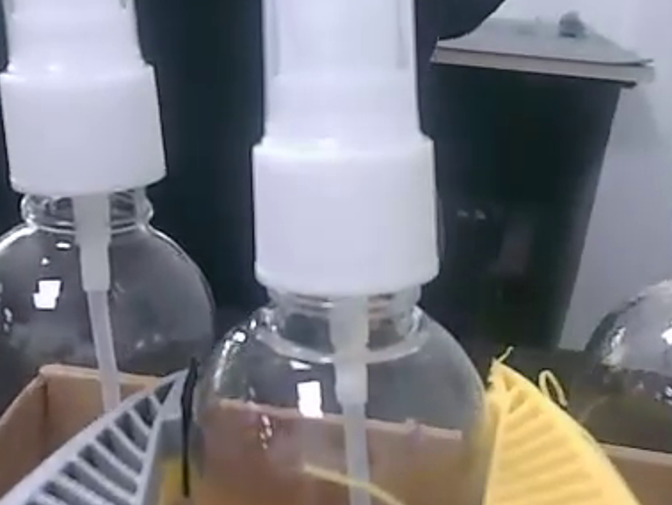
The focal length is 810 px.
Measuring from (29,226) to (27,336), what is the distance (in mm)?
18

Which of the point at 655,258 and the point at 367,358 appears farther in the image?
the point at 655,258

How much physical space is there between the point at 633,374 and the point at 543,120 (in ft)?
4.117

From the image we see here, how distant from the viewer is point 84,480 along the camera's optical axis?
0.319 ft

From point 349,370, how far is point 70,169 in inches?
2.11

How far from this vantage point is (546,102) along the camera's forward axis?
1318mm

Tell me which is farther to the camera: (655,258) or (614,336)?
(655,258)

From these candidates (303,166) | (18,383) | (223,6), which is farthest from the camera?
(223,6)

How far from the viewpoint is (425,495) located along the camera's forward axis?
110 mm

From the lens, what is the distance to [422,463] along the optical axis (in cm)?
11.0

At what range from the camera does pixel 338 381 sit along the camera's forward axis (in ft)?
0.355

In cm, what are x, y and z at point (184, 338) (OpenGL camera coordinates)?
(-2.7, -1.5, -14.2)

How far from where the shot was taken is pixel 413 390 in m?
0.110

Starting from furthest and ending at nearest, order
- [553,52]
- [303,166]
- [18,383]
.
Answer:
[553,52] > [18,383] > [303,166]

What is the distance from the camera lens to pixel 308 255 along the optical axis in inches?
4.08

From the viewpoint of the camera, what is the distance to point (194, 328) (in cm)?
14.5

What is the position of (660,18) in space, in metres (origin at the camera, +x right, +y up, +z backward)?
(0.580, 0.419, -1.471)

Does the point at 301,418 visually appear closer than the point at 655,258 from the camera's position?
Yes

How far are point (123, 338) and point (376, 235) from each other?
0.055 m

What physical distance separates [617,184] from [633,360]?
61.23 inches

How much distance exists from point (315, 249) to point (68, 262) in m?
0.049

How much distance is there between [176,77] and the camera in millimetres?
458

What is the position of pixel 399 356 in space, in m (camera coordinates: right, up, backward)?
(0.009, -0.014, -0.110)
